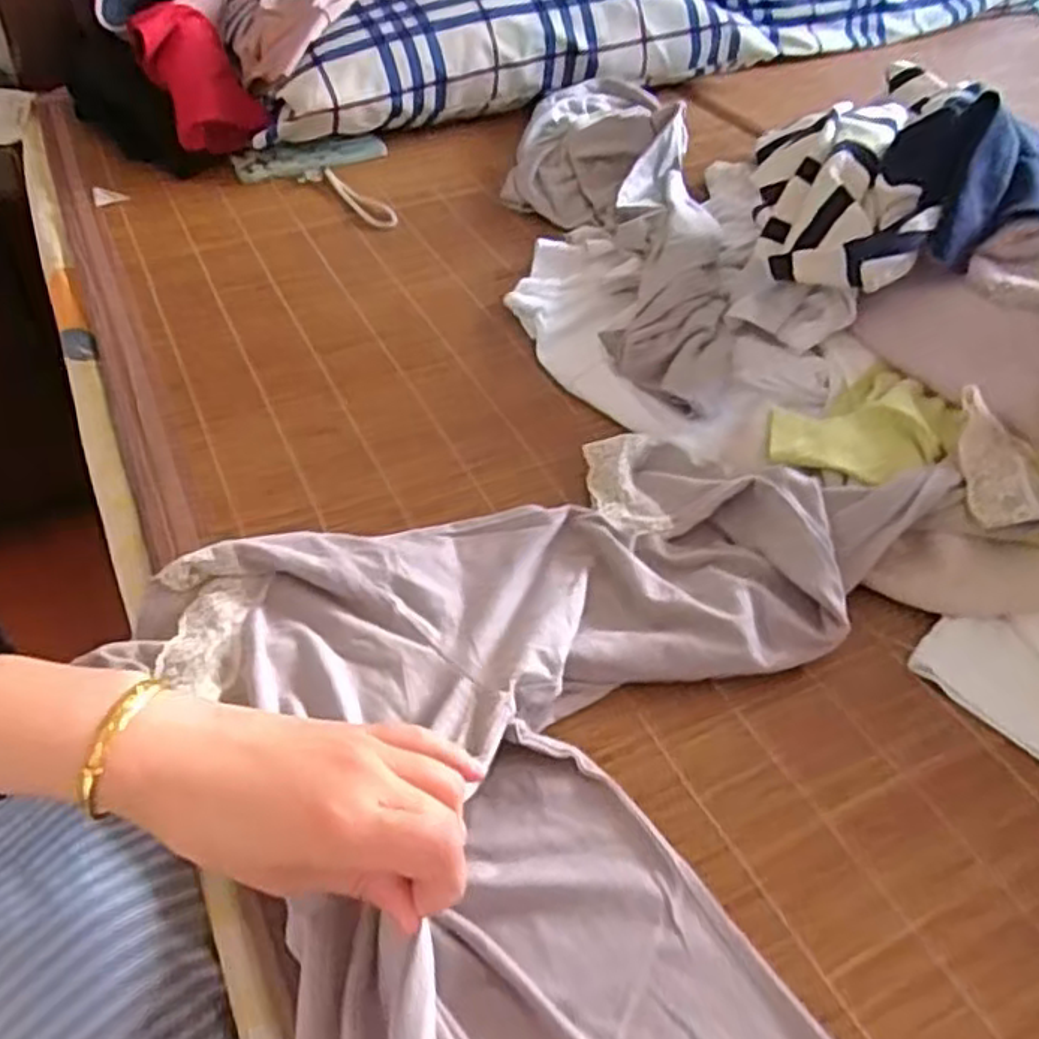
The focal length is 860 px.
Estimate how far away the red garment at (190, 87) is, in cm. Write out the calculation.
Edges: (160, 3), (236, 153)
Actual span ~ 18.0 cm
Apparent span = sqrt((236 - 160)**2 + (153 - 3)**2) = 168 px
Distance = focal length * actual span / apparent span = 860 * 18.0 / 168 = 92.1 cm
